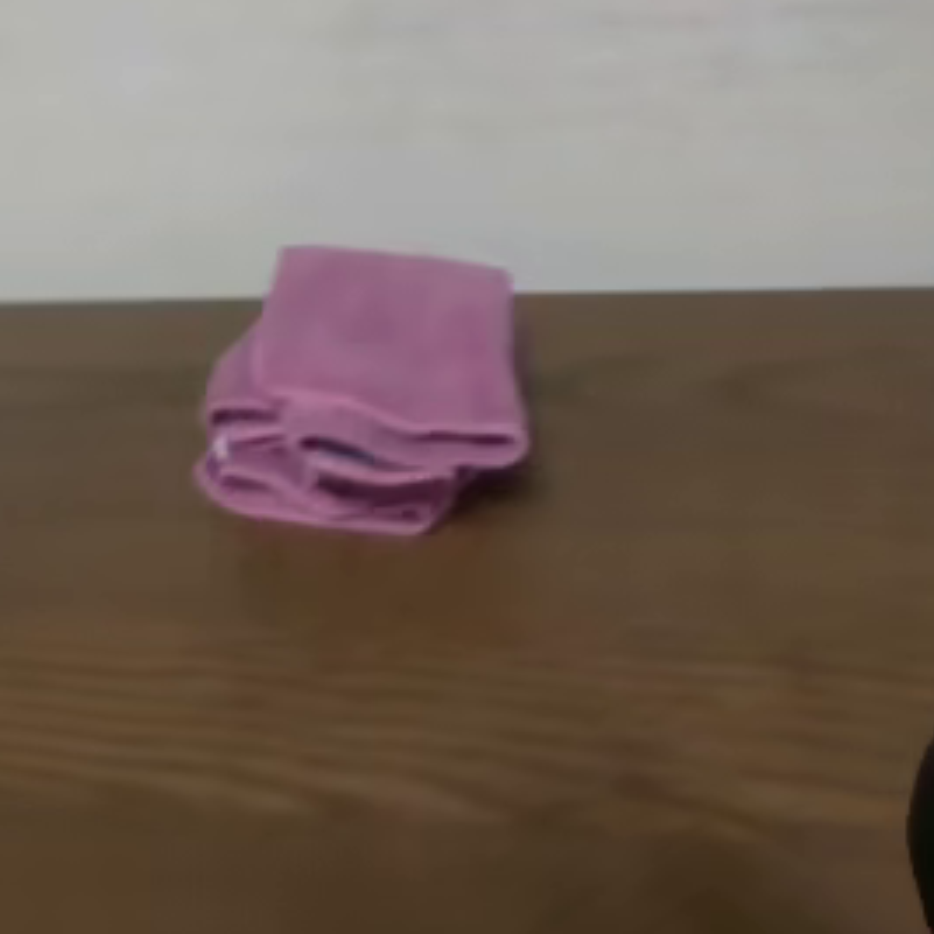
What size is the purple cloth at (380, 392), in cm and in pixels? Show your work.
Physical size ~ 13.3 cm
Endpoints: (215, 373), (521, 409)
Apparent size = sqrt((521 - 215)**2 + (409 - 373)**2) = 308 px
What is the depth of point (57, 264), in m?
0.74
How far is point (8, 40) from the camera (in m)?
0.67
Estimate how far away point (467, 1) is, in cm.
61.2
